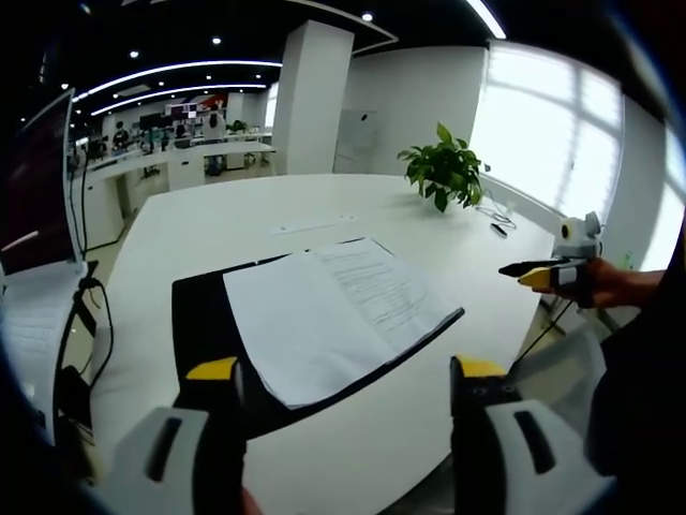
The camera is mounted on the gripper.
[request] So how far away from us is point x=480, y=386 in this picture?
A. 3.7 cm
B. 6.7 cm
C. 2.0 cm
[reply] B. 6.7 cm
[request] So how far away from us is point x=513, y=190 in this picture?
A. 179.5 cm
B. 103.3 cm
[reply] A. 179.5 cm
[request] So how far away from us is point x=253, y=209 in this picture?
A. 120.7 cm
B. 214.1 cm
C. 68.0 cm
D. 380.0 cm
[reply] C. 68.0 cm
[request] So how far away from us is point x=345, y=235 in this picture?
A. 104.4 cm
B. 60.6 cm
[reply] B. 60.6 cm
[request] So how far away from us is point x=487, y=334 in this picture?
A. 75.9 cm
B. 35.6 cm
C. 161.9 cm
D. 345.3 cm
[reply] B. 35.6 cm
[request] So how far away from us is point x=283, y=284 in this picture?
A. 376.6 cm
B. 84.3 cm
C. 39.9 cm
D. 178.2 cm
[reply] C. 39.9 cm
